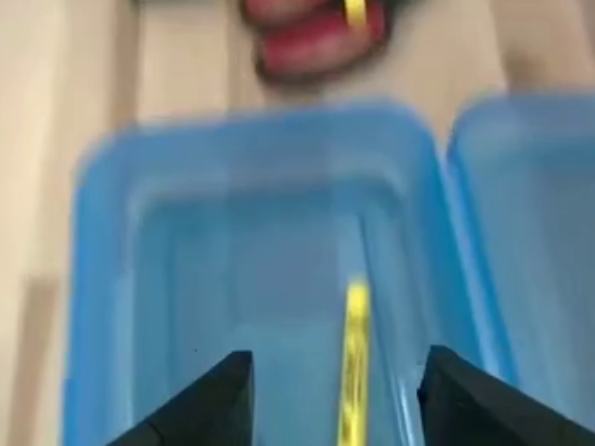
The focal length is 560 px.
In the tool frame, the yellow marker at (x=350, y=417) is offset from the fingertips by 13 mm right, 64 mm down and 77 mm forward.
